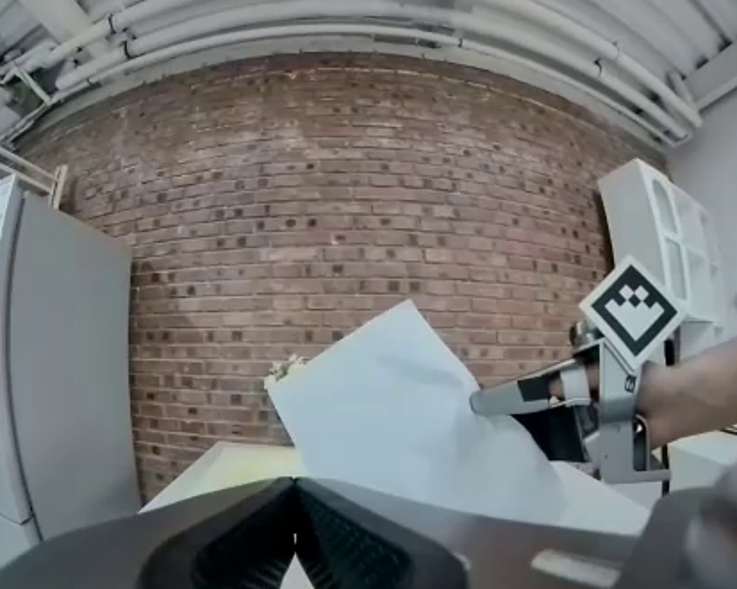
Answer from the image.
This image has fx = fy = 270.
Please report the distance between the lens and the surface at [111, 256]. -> 68.3 cm
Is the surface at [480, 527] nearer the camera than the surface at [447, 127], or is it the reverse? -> the surface at [480, 527]
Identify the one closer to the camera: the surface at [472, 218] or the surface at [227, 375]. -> the surface at [227, 375]
